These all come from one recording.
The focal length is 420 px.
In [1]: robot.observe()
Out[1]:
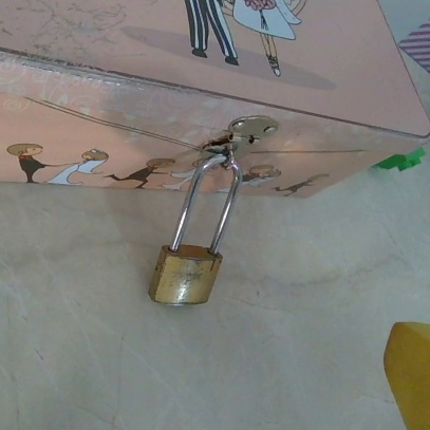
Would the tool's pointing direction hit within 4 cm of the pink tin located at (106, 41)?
No.
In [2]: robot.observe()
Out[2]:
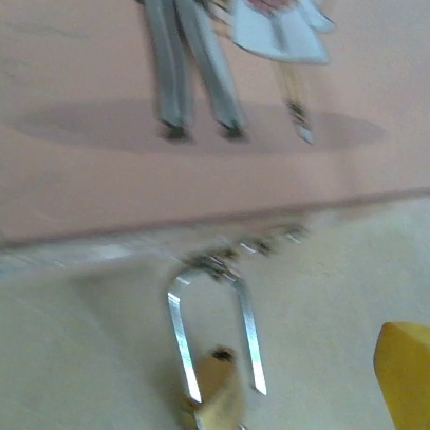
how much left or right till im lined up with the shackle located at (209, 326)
Right: 1.5 cm.
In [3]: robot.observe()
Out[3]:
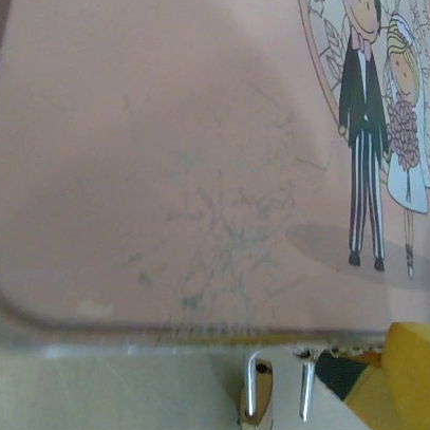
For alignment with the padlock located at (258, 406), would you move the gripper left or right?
Right.
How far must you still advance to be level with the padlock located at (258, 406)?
5.3 cm.
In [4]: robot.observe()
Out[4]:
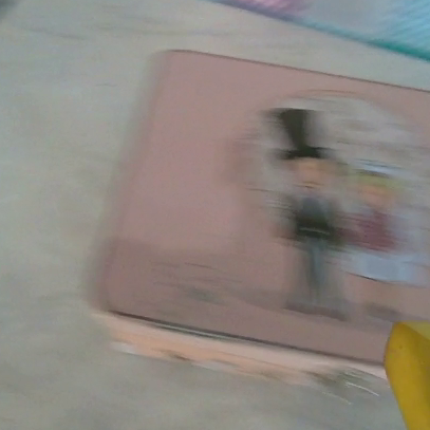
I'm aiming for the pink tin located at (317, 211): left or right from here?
Right.
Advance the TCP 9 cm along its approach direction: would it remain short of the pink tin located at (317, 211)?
Yes.
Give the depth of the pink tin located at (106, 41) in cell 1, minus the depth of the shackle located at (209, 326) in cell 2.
-4.0 cm.
